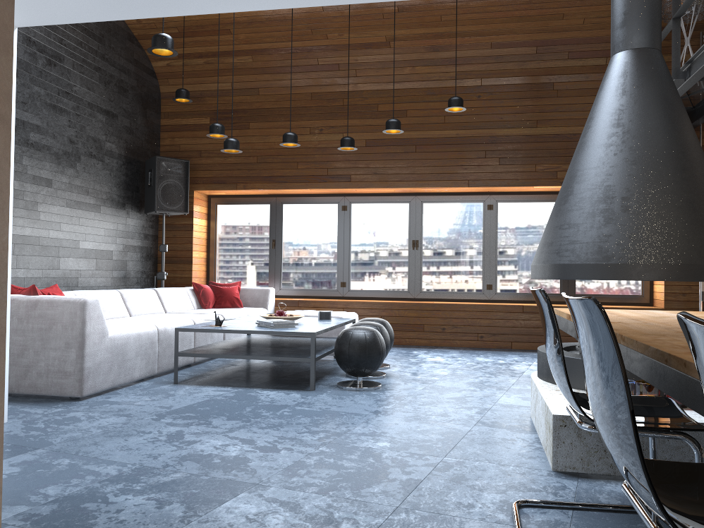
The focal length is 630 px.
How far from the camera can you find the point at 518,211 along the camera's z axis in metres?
7.99

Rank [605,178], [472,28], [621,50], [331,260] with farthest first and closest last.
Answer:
[331,260], [472,28], [621,50], [605,178]

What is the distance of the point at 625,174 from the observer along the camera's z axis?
11.2 ft

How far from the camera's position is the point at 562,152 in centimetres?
745

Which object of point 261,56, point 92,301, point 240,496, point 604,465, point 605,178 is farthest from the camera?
point 261,56

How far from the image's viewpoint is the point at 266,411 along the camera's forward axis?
389 centimetres

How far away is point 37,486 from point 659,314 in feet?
8.28

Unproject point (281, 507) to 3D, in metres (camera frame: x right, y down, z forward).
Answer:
(-0.26, 0.89, 2.30)

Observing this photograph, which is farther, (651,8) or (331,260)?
(331,260)

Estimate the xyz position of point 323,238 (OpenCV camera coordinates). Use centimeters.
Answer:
(-39, -34, 848)

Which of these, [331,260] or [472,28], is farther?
[331,260]

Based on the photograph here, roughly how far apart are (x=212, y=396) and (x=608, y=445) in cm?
348

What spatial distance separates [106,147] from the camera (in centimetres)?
724

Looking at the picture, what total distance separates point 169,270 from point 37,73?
3.07 metres

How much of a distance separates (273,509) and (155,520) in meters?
0.41

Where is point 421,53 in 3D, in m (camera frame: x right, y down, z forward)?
(0.84, -2.55, 7.58)

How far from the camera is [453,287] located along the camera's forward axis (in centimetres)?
813

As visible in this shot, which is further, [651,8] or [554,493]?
[651,8]

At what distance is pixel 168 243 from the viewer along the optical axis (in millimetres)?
8414

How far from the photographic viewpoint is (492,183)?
7.60 metres

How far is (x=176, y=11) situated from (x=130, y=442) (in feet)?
7.39

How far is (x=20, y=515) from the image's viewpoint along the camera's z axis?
2188mm

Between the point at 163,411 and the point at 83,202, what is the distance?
3.78m
